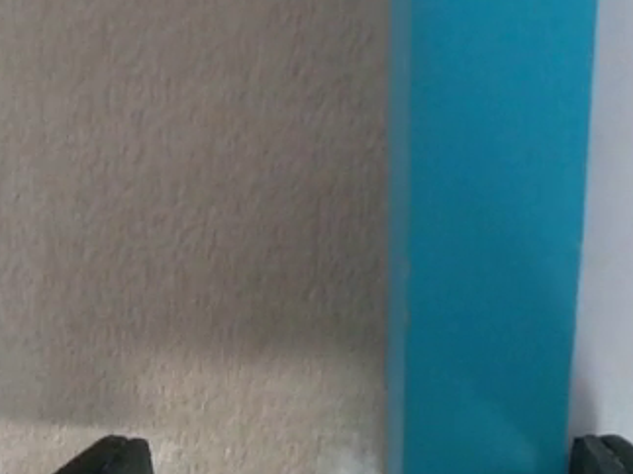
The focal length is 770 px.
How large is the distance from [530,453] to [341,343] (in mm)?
30

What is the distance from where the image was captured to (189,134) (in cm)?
9.8

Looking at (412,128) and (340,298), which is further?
(340,298)

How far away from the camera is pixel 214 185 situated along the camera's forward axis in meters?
0.100

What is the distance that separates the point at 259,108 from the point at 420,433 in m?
0.044

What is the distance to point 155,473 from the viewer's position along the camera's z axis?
0.111 metres

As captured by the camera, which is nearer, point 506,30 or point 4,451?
point 506,30

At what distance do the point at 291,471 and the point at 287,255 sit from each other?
0.106 ft

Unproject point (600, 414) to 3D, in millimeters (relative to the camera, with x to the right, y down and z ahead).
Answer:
(40, 25, 106)

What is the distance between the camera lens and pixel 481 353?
0.084 m

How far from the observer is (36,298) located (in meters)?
0.104

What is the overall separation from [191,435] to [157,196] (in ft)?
0.113

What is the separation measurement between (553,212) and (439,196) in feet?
0.040

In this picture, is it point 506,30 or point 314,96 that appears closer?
point 506,30

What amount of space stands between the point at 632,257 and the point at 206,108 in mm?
59

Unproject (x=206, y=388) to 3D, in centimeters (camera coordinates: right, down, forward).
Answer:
(-1.5, 2.1, 10.8)

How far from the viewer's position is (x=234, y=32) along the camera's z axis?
3.73 inches

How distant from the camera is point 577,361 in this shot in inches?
4.11

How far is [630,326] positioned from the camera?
0.102 meters

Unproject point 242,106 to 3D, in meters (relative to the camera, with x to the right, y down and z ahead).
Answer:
(-0.009, -0.017, 0.097)

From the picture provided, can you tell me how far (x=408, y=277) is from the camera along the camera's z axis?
8.2 cm
